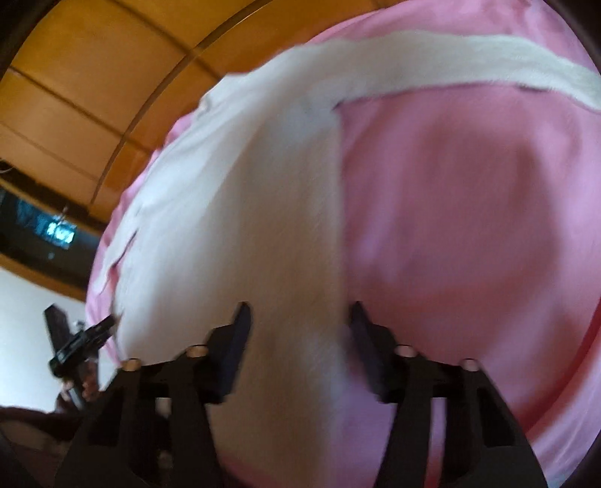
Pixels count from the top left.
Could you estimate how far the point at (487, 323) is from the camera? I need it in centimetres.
10.5 cm
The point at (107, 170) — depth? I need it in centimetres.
69.7 cm
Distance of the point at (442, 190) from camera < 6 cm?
No
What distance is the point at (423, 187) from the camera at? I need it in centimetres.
14.6 cm
